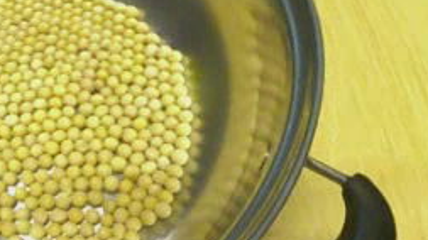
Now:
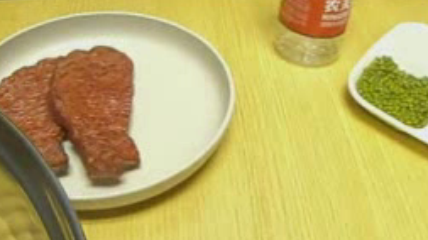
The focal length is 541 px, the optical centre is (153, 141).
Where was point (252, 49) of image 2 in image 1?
out of view
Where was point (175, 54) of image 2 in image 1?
out of view
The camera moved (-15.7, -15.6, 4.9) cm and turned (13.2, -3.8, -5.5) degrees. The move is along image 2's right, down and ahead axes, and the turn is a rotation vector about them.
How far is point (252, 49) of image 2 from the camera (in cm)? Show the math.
Match in image 1: out of view, so can't triangulate
Depth by eye: about 47.5 cm
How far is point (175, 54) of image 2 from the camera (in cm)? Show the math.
Match in image 1: out of view, so can't triangulate
Depth by eye: about 44.8 cm
